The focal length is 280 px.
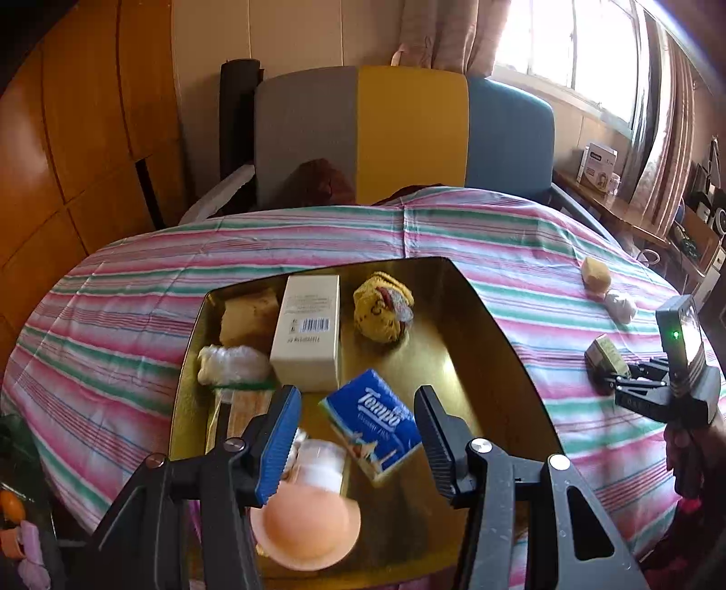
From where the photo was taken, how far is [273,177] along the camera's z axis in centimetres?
90.3

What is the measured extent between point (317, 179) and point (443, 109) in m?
0.50

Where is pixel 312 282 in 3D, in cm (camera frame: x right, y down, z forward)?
(-4.2, -3.3, 26.2)

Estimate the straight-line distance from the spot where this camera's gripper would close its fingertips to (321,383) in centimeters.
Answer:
10.6

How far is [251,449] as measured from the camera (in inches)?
2.90

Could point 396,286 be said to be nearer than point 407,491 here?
No

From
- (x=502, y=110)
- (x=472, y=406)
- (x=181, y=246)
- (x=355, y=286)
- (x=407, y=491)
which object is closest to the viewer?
(x=407, y=491)

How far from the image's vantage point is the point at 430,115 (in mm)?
731

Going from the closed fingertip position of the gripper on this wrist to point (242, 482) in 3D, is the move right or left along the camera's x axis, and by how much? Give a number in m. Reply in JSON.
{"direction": "left", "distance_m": 0.032}

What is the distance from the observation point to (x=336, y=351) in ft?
0.70

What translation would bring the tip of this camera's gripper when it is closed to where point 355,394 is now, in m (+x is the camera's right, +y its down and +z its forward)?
(-0.001, 0.024, 0.078)

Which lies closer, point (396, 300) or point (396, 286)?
point (396, 300)

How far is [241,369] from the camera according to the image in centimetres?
22.6

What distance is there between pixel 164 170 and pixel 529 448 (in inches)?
56.84

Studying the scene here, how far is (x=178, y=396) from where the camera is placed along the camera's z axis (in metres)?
0.19

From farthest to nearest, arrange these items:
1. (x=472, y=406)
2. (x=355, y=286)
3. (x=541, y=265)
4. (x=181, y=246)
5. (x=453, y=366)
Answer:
(x=181, y=246) → (x=541, y=265) → (x=355, y=286) → (x=453, y=366) → (x=472, y=406)

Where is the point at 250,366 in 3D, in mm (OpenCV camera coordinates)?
(-92, 42, 228)

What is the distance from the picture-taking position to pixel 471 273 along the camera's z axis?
37.4 centimetres

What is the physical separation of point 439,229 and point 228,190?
2.147 feet

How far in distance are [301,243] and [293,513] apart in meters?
0.38

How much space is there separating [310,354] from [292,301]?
6.1cm

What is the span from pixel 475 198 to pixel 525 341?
332 mm

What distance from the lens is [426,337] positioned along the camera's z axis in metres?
0.29

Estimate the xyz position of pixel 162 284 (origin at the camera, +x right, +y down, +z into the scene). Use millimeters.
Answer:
(-316, -54, 373)

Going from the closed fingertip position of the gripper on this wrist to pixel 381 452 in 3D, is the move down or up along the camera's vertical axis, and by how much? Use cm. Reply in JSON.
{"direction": "down", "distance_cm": 5.9}

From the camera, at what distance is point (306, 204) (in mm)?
834
